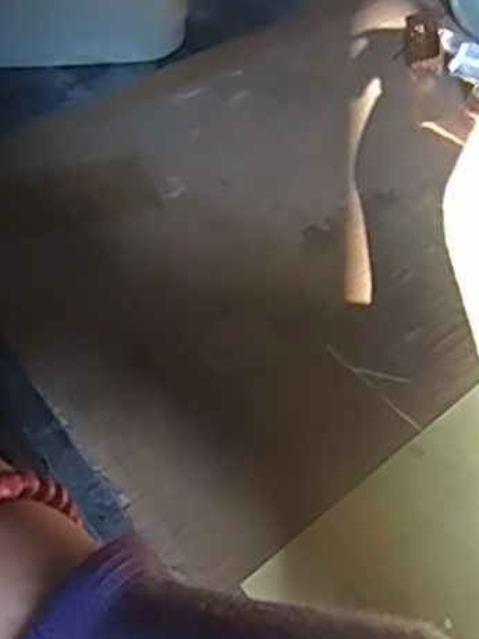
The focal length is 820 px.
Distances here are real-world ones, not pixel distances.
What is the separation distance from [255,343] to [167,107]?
7.07 inches

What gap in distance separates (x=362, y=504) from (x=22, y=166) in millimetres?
251

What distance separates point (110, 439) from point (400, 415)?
135 millimetres

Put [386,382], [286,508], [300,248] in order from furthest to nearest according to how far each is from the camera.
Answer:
[300,248]
[386,382]
[286,508]

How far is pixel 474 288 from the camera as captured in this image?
1.483ft

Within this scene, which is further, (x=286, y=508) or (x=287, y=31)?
(x=287, y=31)

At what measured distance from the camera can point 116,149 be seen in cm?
47.6

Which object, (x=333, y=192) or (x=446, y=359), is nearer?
(x=446, y=359)

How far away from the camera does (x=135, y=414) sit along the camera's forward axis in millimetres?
385

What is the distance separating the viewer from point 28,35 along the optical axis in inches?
19.72

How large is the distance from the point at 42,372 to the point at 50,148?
14.8 cm

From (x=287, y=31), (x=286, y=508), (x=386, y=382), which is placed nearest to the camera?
(x=286, y=508)

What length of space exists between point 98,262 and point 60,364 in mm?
62

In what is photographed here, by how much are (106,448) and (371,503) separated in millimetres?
117

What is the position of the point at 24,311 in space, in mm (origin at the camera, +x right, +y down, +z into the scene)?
(-107, -4, 402)

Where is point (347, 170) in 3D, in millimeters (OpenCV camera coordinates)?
(63, -88, 489)

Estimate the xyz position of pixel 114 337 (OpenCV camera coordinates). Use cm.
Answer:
(-6.2, 0.9, 40.5)

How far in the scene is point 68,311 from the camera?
1.338 ft

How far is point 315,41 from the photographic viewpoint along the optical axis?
0.566 meters

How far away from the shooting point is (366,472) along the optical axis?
1.255 ft

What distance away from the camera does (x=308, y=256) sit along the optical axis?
0.450 metres

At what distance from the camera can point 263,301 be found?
429mm

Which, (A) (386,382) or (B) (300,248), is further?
(B) (300,248)
